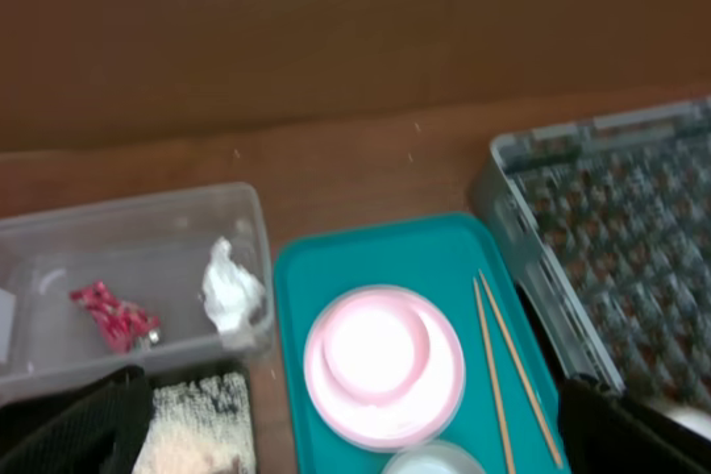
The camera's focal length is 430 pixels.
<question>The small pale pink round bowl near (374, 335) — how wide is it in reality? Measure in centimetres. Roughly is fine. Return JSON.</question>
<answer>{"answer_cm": 12}</answer>
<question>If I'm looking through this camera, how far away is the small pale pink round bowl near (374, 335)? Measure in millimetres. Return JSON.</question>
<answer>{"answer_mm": 518}</answer>
